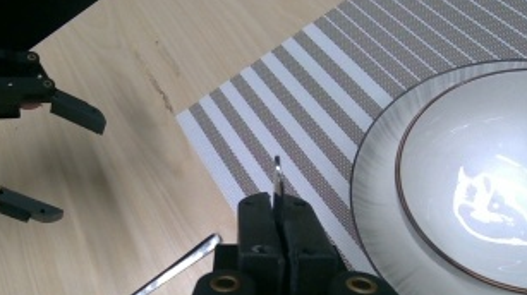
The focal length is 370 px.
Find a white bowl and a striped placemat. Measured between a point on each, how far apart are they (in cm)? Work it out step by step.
White bowl: pixel (496, 163), depth: about 21.4 cm
Striped placemat: pixel (296, 110), depth: about 30.7 cm
Gap across the image: about 11.3 cm
Depth gap = 30.7 - 21.4 = 9.3 cm
Straight-line distance = sqrt(gap across the image^2 + depth gap^2) = sqrt(11.3^2 + 9.3^2) = 14.6 cm
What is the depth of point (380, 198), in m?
0.247
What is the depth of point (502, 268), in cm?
20.7
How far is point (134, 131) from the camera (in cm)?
35.2
